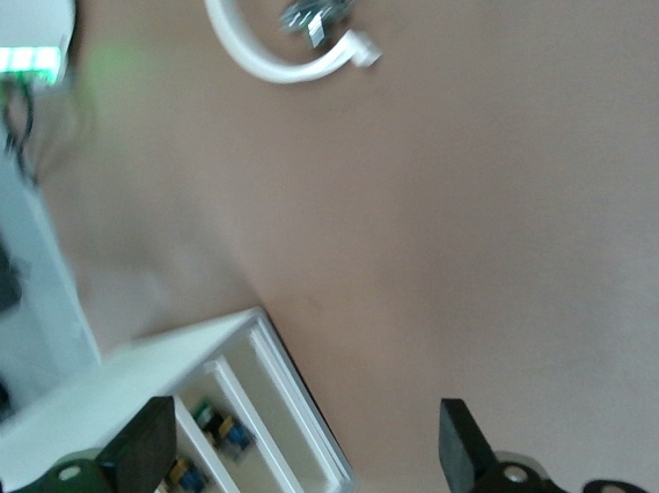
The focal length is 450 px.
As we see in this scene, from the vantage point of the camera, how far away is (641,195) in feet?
1.03

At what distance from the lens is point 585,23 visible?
0.29 m

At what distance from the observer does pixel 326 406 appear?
0.58 m

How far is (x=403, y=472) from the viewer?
0.56 m

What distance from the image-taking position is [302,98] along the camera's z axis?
0.42m

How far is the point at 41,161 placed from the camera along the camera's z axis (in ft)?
2.23

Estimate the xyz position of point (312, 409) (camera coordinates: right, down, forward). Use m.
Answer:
(-0.022, 0.211, 0.578)

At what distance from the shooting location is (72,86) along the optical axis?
0.58 metres

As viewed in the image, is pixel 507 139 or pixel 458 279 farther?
pixel 458 279

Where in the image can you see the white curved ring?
(253, 58)

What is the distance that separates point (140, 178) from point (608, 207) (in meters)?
0.52

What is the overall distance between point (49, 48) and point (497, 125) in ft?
1.64

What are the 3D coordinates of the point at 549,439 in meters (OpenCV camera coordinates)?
(0.216, 0.189, 0.431)

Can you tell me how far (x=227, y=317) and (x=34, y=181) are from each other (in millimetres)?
411

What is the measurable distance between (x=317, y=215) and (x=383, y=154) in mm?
101

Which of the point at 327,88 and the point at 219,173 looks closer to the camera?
the point at 327,88

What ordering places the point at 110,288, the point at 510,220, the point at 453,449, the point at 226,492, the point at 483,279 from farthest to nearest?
the point at 110,288
the point at 226,492
the point at 483,279
the point at 510,220
the point at 453,449

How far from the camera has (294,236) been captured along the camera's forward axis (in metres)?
0.49
